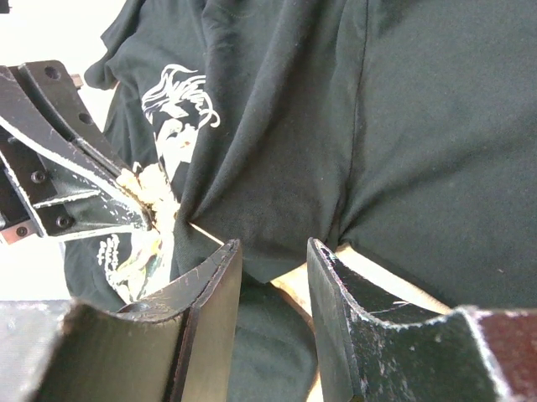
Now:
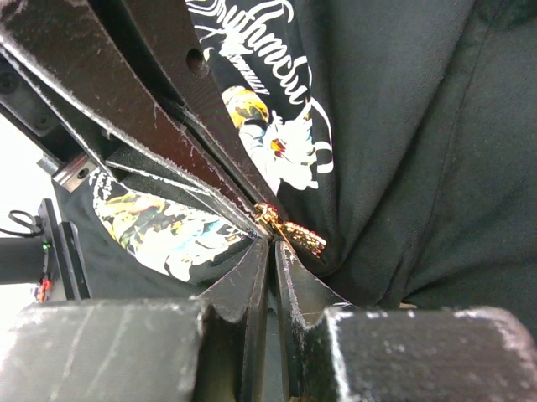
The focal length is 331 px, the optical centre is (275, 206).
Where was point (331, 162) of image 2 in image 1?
moved
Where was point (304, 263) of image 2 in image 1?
on the gripper
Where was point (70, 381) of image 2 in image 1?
on the gripper
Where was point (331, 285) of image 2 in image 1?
on the gripper
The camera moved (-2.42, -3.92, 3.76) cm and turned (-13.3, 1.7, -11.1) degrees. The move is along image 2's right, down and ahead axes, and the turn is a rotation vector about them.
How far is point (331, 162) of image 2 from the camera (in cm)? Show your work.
Same point in image 1: it moved, so can't triangulate
Depth by eye ≈ 15.9 cm
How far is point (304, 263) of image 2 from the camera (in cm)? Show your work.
Same point in image 1: it moves with the camera, so can't triangulate
Depth by eye ≈ 10.9 cm
